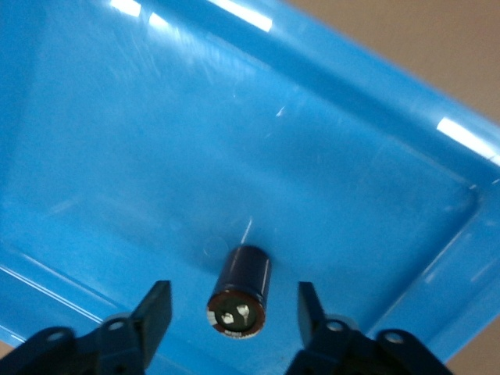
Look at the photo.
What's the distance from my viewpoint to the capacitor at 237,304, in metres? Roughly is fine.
Depth: 0.14 m.
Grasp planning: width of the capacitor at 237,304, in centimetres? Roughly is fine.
Around 3 cm, I'd say.
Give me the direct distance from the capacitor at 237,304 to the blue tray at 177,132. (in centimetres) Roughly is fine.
~10 cm
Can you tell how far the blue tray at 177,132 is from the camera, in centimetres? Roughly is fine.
Around 17 cm.
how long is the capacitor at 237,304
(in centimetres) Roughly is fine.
5 cm or so.
